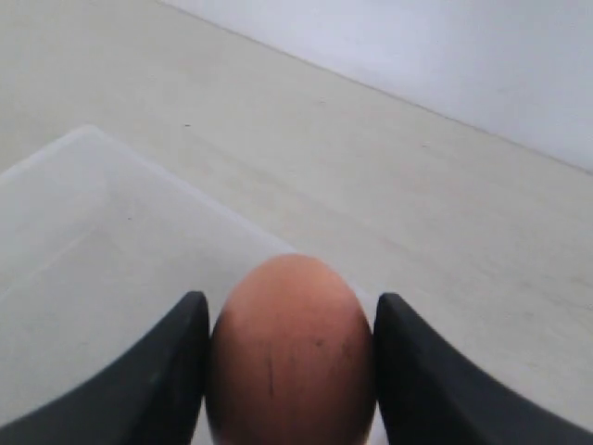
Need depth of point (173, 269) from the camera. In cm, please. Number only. 35
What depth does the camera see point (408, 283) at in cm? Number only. 34
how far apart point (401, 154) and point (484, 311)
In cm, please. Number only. 17
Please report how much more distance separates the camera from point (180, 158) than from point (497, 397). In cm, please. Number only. 36
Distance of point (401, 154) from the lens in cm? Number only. 43
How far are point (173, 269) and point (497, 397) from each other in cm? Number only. 31
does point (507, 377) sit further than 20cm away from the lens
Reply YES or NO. YES
